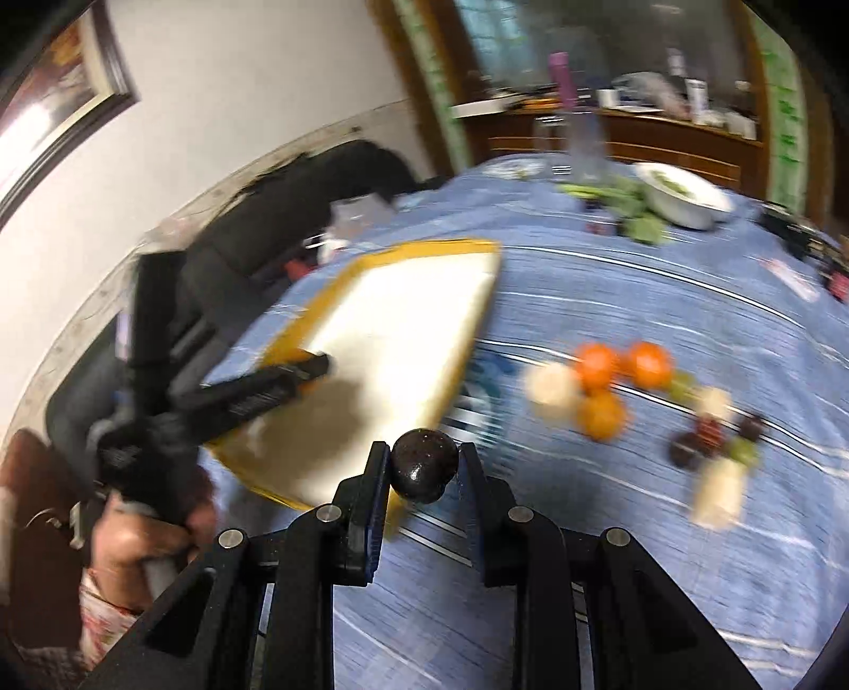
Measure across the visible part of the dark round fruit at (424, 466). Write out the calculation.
Actual size ≈ 2.9 cm
Endpoints: (424, 428), (424, 504)
Apparent size = 504 - 428 = 76 px
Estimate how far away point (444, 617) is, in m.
0.142
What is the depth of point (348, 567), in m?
0.065
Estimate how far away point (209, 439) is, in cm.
12.2
